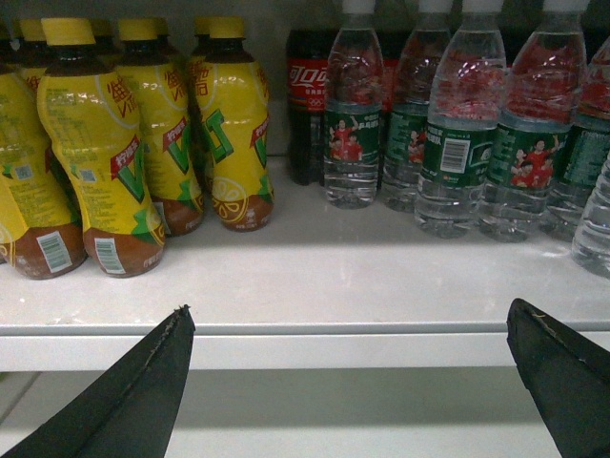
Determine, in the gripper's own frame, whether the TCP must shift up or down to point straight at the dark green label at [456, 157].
down
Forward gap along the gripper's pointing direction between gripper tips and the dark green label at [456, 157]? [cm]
27.3 centimeters
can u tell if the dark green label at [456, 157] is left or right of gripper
right
